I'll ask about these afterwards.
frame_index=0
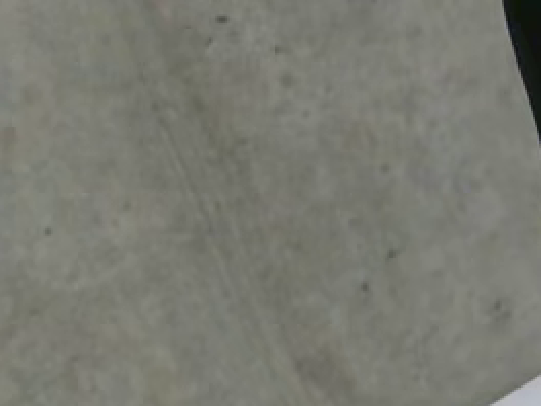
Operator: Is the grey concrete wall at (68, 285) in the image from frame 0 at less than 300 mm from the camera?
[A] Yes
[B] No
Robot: [B]
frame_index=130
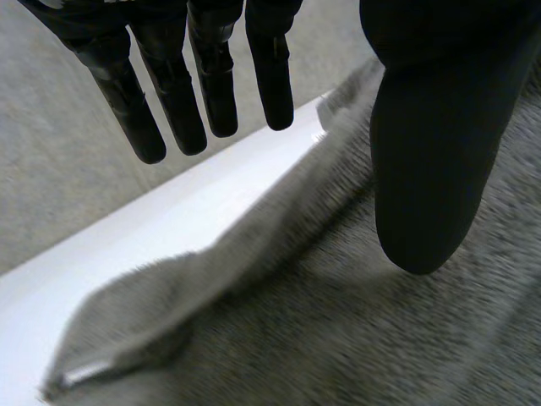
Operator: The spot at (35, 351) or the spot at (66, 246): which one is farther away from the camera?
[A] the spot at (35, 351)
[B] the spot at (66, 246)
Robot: [B]
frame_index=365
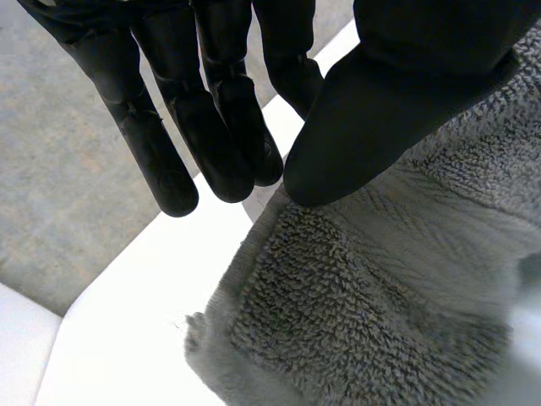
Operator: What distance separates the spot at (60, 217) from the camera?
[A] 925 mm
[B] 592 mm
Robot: [B]
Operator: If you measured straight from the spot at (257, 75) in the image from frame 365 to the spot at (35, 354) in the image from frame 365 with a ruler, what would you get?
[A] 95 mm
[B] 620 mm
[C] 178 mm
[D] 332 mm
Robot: [B]
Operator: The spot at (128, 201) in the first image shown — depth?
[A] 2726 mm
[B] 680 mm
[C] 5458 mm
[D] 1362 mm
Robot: [B]
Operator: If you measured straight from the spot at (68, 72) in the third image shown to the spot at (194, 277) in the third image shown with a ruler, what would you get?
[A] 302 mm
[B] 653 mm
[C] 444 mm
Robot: [C]
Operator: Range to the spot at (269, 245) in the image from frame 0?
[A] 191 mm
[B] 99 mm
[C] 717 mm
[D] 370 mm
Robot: [C]
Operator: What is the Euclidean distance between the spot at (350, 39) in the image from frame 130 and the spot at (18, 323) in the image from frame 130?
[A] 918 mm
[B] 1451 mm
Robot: [A]
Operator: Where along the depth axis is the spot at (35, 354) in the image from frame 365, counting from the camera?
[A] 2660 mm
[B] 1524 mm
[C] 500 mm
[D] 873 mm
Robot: [C]
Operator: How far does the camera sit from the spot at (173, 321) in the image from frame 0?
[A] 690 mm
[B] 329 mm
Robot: [A]
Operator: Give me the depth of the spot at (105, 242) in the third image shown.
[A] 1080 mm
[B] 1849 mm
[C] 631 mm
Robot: [C]
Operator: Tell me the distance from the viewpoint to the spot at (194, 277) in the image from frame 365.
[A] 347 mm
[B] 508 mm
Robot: [A]
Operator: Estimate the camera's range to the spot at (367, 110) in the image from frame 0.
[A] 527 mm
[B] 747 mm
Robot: [B]
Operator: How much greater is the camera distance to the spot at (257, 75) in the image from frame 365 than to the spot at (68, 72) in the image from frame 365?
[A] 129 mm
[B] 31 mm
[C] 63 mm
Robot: [A]
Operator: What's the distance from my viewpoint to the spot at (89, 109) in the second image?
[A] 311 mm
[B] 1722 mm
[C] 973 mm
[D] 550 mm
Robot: [D]
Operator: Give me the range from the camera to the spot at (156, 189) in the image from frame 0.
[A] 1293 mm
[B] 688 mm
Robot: [B]
